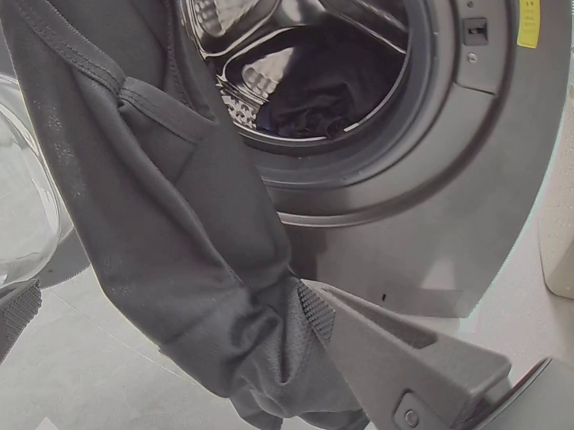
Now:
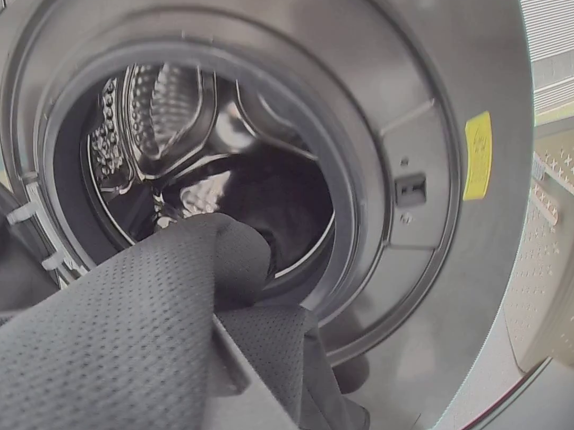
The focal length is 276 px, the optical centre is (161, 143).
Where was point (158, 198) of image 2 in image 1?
[220, 75]
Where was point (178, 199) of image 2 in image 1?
[240, 77]
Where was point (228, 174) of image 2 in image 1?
[291, 49]
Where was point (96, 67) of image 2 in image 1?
out of view
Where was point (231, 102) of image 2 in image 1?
out of view
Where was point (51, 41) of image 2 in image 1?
out of view
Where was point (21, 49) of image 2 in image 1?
out of view
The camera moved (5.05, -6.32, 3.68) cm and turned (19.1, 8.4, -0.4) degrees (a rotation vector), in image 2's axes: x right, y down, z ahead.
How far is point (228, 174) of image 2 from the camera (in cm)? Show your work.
In image 1: (291, 49)
Lens distortion: too large to triangulate
Depth: about 51.1 cm
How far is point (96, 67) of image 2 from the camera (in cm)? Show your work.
In image 1: out of view, so can't triangulate
Depth: about 21.6 cm
